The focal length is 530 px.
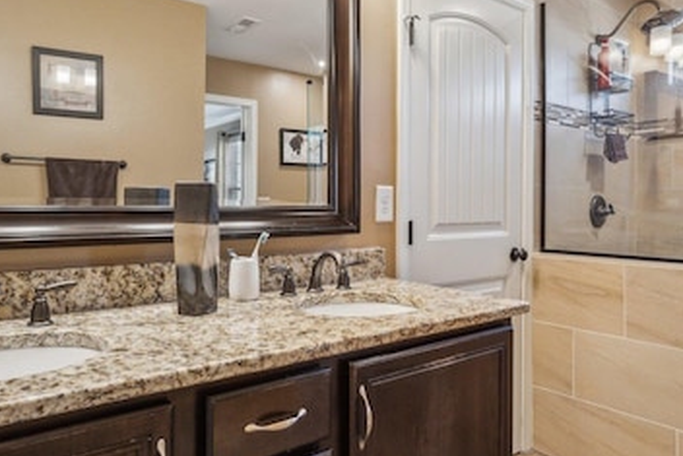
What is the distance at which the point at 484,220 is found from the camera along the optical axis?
2263 millimetres

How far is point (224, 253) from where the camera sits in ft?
5.06

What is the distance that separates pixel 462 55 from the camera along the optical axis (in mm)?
2140

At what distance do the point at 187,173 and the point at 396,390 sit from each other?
0.79 m

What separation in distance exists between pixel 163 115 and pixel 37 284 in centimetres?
53

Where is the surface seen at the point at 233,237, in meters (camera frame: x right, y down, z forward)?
(-0.32, 0.03, 1.54)

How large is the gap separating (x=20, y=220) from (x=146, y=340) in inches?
18.0

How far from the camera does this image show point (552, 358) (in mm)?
2443

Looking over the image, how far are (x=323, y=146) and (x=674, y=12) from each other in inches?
74.6

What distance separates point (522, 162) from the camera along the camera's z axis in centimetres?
242

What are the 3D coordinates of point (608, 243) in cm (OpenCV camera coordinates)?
(121, 7, 247)

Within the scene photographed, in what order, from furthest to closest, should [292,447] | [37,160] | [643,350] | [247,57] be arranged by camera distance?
1. [643,350]
2. [247,57]
3. [37,160]
4. [292,447]

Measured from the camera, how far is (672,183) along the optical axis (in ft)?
8.20

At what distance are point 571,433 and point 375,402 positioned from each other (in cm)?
162

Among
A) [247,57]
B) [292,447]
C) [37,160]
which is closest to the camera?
[292,447]

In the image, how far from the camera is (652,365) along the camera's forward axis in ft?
6.96

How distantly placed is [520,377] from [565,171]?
996 millimetres

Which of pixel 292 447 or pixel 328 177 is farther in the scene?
pixel 328 177

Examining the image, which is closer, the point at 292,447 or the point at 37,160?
the point at 292,447

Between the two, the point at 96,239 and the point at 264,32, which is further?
the point at 264,32

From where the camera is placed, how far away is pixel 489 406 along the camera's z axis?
141cm

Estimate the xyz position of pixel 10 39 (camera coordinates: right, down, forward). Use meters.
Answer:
(-0.76, -0.43, 1.16)

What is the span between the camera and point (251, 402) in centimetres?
95
